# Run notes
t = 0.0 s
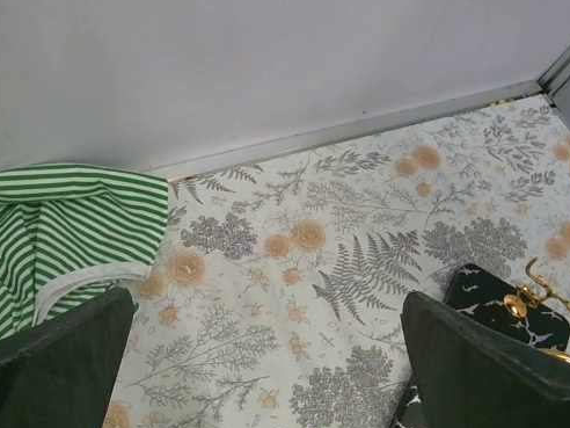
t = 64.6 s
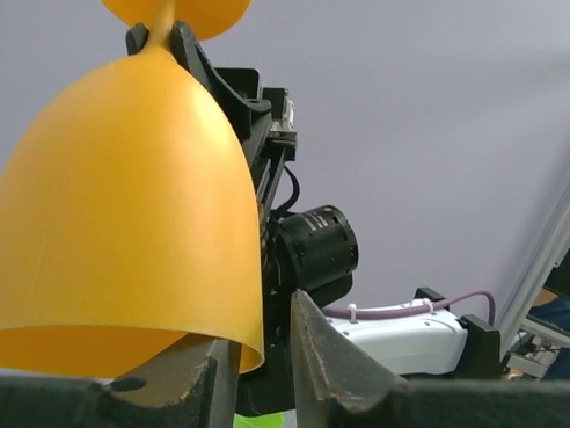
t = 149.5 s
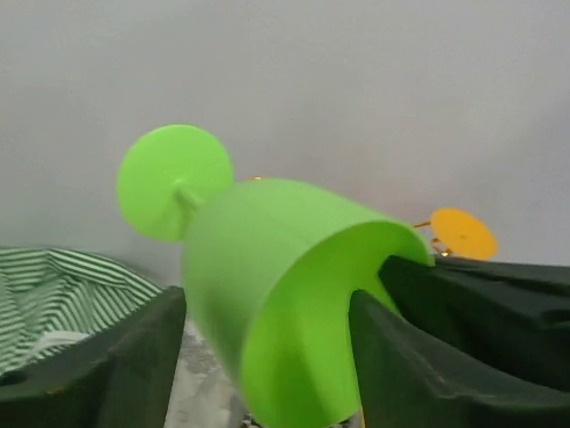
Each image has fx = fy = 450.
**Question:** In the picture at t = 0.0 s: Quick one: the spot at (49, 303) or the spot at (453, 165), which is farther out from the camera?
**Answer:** the spot at (453, 165)

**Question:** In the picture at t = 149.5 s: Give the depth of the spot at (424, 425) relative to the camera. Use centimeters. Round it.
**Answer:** 7 cm

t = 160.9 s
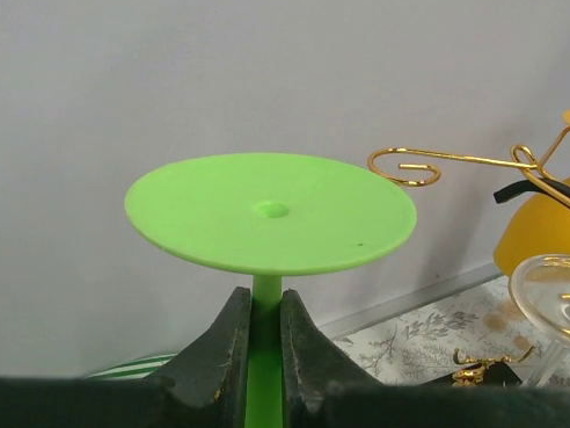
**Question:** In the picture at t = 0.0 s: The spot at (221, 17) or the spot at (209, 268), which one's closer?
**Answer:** the spot at (221, 17)

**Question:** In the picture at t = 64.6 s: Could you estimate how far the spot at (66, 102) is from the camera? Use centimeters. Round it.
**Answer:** 13 cm

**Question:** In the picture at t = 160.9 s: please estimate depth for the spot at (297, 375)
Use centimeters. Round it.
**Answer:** 8 cm

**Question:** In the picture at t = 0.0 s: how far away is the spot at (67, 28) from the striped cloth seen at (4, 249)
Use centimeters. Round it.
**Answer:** 22 cm

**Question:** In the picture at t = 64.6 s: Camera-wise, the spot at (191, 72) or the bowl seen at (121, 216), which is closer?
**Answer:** the bowl seen at (121, 216)

